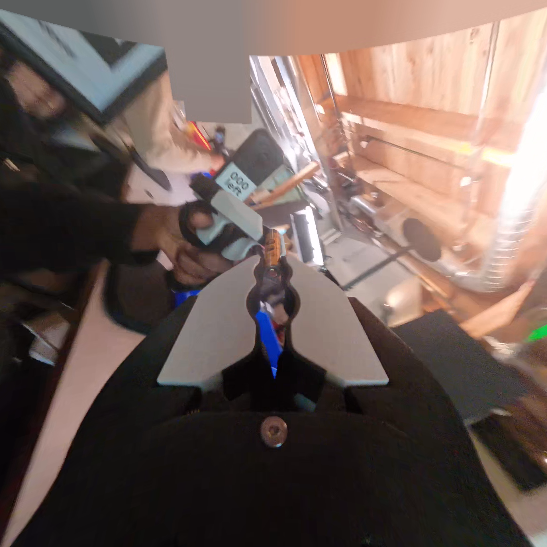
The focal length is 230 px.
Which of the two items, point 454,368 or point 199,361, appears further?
point 454,368

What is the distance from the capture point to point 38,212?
243 mm

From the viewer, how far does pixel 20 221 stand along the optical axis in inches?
9.37

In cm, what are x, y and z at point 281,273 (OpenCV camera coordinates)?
(0.5, 0.0, 12.9)

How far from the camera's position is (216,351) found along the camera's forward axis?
72mm

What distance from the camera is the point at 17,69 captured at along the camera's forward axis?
150.9cm

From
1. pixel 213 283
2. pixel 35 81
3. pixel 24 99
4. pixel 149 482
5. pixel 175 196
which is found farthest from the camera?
pixel 35 81

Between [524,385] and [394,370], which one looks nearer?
[394,370]

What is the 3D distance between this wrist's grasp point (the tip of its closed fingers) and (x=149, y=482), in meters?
0.115

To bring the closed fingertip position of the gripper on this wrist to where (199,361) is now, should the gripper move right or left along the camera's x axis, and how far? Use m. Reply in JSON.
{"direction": "left", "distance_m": 0.022}

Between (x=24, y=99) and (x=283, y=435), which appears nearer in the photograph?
(x=283, y=435)

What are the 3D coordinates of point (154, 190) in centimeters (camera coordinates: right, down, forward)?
(-42.3, -29.6, 81.7)

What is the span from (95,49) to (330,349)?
56.5 centimetres

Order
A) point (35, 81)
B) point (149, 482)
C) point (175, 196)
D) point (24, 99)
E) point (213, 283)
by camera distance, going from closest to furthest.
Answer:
point (149, 482) < point (213, 283) < point (175, 196) < point (24, 99) < point (35, 81)

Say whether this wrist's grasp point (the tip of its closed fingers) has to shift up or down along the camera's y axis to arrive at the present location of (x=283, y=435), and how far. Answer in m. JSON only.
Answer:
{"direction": "down", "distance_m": 0.044}

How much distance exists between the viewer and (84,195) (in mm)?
260

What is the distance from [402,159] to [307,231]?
402.3 cm

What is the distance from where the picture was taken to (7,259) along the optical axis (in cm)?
24.6

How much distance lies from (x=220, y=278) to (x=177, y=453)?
0.224 ft

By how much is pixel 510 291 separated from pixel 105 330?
431.2 centimetres

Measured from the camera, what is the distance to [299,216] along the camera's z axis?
3.447ft

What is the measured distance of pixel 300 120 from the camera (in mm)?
4625

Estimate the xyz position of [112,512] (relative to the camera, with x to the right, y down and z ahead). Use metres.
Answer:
(-0.027, 0.041, 0.039)

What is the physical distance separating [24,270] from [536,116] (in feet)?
7.785

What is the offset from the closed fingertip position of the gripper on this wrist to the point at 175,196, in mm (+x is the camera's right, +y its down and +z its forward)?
(-413, -319, 825)

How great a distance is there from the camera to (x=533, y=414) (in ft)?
15.661

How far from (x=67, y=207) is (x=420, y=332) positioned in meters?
0.890
